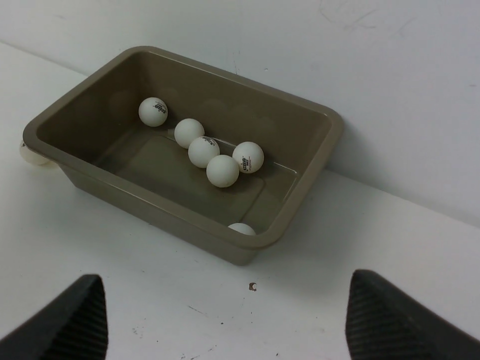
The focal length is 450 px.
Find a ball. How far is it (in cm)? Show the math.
Location: (153, 109)
Opposite edges: (138, 112), (167, 112)
Size in the image = 167 − 138 = 29 px
Physical size ≈ 3.9 cm
Depth = focal length × physical size ÷ size in the image = 450 × 3.9 ÷ 29 = 60.5 cm
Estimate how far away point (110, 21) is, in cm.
64.7
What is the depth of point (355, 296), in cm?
11.2
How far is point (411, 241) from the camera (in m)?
0.52
